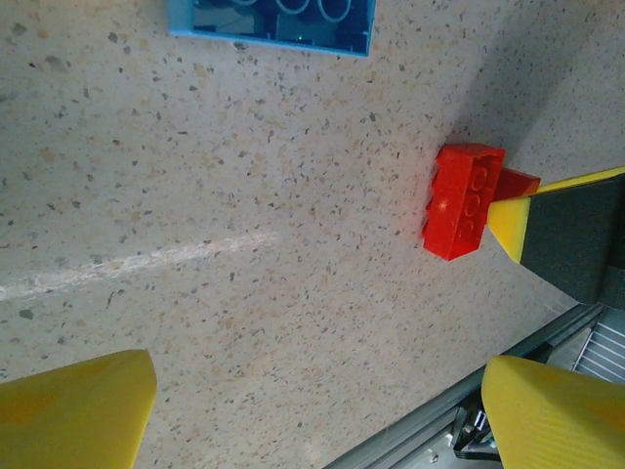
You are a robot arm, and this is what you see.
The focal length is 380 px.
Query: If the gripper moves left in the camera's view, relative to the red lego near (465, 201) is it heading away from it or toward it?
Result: away from it
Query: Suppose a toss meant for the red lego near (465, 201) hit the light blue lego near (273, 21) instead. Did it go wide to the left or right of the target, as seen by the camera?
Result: left
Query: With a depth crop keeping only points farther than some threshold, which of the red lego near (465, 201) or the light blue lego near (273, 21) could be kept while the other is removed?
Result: the red lego
